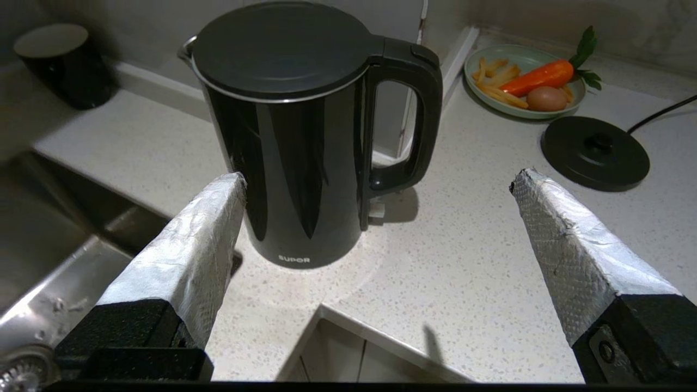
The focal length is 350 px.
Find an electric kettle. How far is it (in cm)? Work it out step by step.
Pixel: (296, 147)
Edges: (224, 158), (439, 73)
Size in pixels = √((439 − 224)² + (158 − 73)²) = 231 px
Actual size ≈ 18.5 cm
Depth = focal length × actual size / size in pixels = 350 × 18.5 / 231 = 28.0 cm
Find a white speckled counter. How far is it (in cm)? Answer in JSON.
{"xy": [435, 261], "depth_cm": 40.1}
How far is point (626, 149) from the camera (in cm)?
49.6
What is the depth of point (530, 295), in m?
0.380
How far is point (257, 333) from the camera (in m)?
0.349
